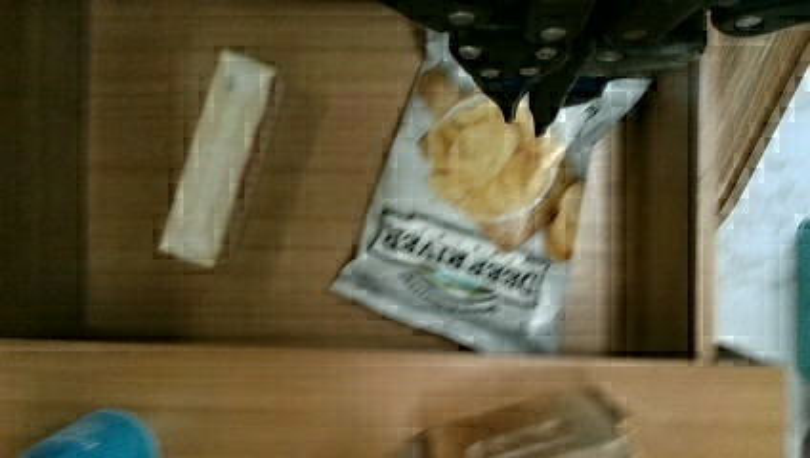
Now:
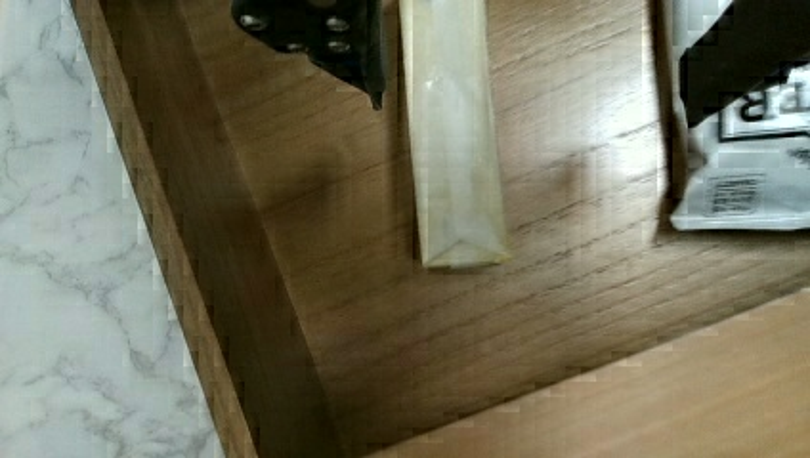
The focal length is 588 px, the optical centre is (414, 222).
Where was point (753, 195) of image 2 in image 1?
[377, 288]
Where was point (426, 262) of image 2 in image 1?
[162, 248]
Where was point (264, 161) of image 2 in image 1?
[108, 135]
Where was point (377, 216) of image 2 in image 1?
[165, 202]
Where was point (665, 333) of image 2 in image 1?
[307, 346]
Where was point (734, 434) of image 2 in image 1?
[215, 404]
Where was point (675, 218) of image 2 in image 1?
[334, 282]
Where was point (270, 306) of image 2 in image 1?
[61, 233]
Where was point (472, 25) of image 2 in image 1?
[251, 116]
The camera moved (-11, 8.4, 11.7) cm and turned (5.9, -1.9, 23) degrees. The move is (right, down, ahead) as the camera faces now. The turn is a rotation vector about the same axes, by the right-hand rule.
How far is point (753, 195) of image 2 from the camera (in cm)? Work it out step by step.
Same point in image 1: (377, 288)
Lens distortion: small
Without the rotation = (377, 288) rotated by (-5.9, 1.9, -23) degrees = (437, 354)
Disparity in x = 437 − 753 = -316 px
Pixels from centre = 437 − 414 = 23 px
Depth = (focal length × move right − pixels from centre × move ahead) ÷ disparity = (588 × (-11) − 23 × 11.7) ÷ (-316) = (-6468 − 269.1) ÷ (-316) = -6737.1 ÷ (-316) = 21.3 cm
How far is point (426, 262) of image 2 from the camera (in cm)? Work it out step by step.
Same point in image 1: (162, 248)
Lens distortion: small
Without the rotation = (162, 248) rotated by (-5.9, 1.9, -23) degrees = (222, 400)
Disparity in x = 222 − 426 = -204 px
Pixels from centre = 222 − 414 = -192 px
Depth = (focal length × move right − pixels from centre × move ahead) ÷ disparity = (588 × (-11) − (-192) × 11.7) ÷ (-204) = (-6468 − (-2246.4)) ÷ (-204) = -4221.6 ÷ (-204) = 20.7 cm
